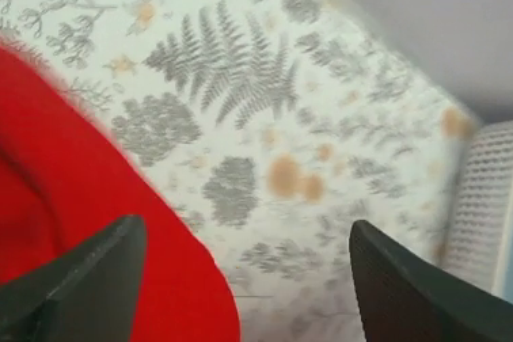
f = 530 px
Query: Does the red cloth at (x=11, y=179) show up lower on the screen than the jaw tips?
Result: Nope.
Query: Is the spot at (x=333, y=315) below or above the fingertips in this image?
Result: Below.
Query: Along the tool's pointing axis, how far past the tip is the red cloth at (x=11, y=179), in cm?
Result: ~11 cm.
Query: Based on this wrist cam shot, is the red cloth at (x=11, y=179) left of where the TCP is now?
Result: Yep.
